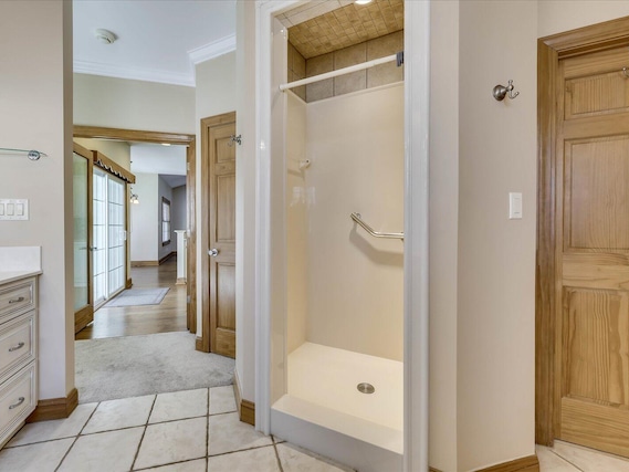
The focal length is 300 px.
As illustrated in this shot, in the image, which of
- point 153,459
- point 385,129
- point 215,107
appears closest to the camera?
point 153,459

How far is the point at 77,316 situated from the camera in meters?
3.04

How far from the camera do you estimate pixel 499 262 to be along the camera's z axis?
128 cm

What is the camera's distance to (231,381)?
85.7 inches

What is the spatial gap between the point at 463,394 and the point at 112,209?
17.6 feet

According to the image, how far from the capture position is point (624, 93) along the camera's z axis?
149 cm

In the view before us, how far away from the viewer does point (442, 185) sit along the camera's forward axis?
46.4 inches

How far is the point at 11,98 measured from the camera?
5.19ft

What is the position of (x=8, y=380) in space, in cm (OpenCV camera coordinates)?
(-152, 72, 140)

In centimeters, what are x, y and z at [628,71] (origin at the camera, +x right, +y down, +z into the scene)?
(148, -78, 148)

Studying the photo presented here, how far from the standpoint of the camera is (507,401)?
4.33 feet

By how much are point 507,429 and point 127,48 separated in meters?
3.97

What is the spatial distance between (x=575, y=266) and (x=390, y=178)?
119cm

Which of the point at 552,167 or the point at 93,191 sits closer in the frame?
the point at 552,167

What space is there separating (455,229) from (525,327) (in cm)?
60

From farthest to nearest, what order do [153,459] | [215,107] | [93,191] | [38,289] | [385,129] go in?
[93,191] → [215,107] → [385,129] → [38,289] → [153,459]

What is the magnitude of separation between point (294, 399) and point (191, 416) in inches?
25.6

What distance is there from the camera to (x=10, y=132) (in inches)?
62.4

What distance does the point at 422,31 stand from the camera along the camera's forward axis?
1.19 meters

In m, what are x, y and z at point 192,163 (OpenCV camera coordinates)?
(-1.27, -0.76, 3.03)

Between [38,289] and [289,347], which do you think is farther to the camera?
[289,347]

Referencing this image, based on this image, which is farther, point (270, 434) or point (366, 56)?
point (366, 56)

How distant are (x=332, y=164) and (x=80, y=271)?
118 inches
